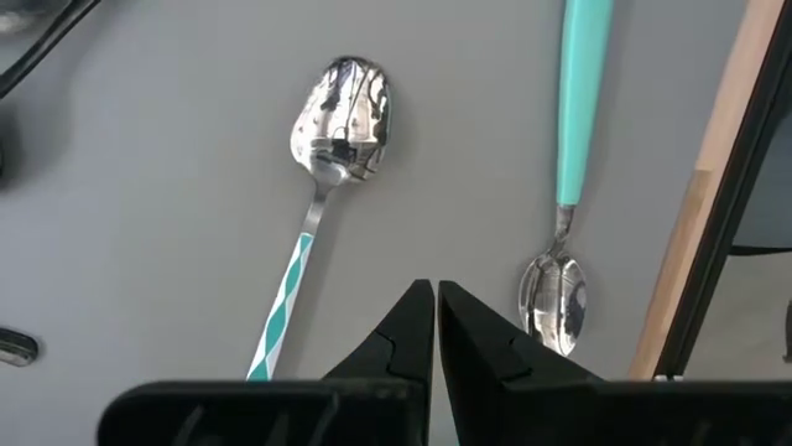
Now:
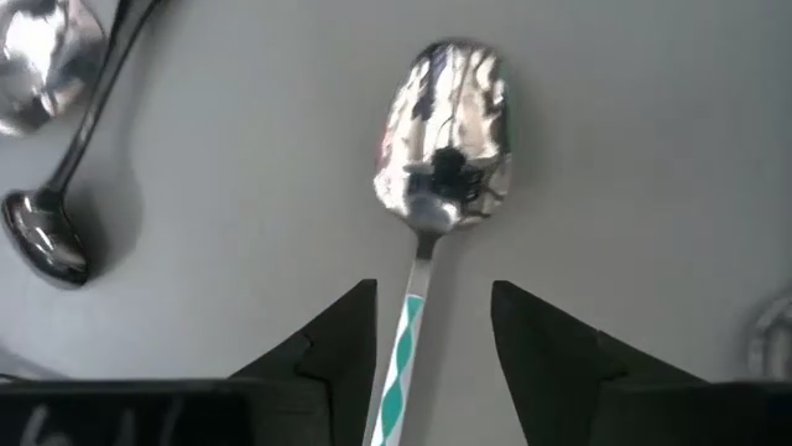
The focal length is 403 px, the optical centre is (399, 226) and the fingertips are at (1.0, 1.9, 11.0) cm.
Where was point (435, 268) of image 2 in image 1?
[325, 214]
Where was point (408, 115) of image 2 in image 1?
[319, 106]
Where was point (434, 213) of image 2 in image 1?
[330, 171]
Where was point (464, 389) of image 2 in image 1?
[336, 311]
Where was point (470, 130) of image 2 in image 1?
[361, 124]
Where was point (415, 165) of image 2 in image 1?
[320, 139]
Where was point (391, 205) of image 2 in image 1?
[300, 161]
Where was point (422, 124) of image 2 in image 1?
[328, 113]
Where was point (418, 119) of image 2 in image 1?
[326, 110]
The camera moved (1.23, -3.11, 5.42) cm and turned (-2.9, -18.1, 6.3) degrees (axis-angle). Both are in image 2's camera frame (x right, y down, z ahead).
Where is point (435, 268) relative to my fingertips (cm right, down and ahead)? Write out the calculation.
Same point in image 1: (325, 214)
Lens distortion: small
Without the rotation = (325, 214) rotated by (2.9, 18.1, -6.3) degrees = (451, 195)
Parallax in y = 195 - 268 = -73 px
Pixels from centre = 195 - 226 = -31 px
Depth = (focal length * move down - pixels from centre * move ahead) / parallax = (403 * (-3.11) - (-31) * 5.42) / (-73) = (-1253.33 - (-168.02)) / (-73) = -1085.31 / (-73) = 14.9 cm
Right of the camera = (x - centre x) * depth / focal length = (435 - 399) * 14.9 / 403 = 1.3 cm
Down from the camera = (y - centre y) * depth / focal length = (268 - 226) * 14.9 / 403 = 1.6 cm
From the fingertips = (right, down, depth) - fingertips = (1.3, 1.6, 14.9) - (1.0, 1.9, 11.0) = (0.3, -0.3, 3.9) cm
Between the fingers? no
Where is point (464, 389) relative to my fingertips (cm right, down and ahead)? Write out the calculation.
Same point in image 1: (336, 311)
Lens distortion: small
Without the rotation = (336, 311) rotated by (2.9, 18.1, -6.3) degrees = (473, 289)
Parallax in y = 289 - 389 = -100 px
Pixels from centre = 289 - 226 = 63 px
Depth = (focal length * move down - pixels from centre * move ahead) / parallax = (403 * (-3.11) - 63 * 5.42) / (-100) = (-1253.33 - 341.46) / (-100) = -1594.79 / (-100) = 15.9 cm
Right of the camera = (x - centre x) * depth / focal length = (464 - 399) * 15.9 / 403 = 2.6 cm
Down from the camera = (y - centre y) * depth / focal length = (389 - 226) * 15.9 / 403 = 6.4 cm
From the fingertips = (right, down, depth) - fingertips = (2.6, 6.4, 15.9) - (1.0, 1.9, 11.0) = (1.6, 4.5, 4.9) cm
Between the fingers? no
